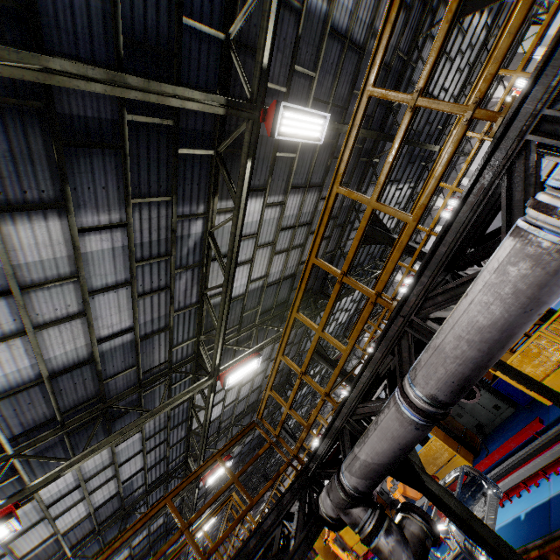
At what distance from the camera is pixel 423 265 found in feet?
9.43

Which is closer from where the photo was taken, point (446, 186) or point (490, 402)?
point (446, 186)

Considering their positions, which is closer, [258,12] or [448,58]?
[258,12]

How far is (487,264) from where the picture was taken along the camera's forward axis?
2223mm

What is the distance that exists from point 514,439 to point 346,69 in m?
11.3

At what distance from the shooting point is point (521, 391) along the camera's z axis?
31.6 ft

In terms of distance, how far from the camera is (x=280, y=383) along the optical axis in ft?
60.7

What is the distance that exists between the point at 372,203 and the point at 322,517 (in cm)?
478

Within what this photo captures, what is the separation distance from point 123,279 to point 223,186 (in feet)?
10.3

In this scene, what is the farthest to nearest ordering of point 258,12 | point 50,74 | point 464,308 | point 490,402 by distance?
point 490,402, point 258,12, point 50,74, point 464,308

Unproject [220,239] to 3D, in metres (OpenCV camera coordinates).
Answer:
(-1.64, -1.11, 7.66)

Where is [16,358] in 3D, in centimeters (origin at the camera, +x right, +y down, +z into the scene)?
(-504, 150, 535)

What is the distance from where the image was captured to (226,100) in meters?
4.50

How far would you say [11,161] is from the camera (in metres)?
3.93

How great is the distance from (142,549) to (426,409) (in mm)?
20845

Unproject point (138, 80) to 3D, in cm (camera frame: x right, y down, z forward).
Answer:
(-178, -252, 353)

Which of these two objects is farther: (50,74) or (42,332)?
(42,332)

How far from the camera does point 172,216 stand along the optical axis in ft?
20.2

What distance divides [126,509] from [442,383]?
14.8 m

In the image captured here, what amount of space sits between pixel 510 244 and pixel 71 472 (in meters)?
11.5

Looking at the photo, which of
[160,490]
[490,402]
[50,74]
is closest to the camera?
[50,74]

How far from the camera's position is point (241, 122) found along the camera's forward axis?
20.5 ft

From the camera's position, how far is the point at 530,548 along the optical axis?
17.9 feet
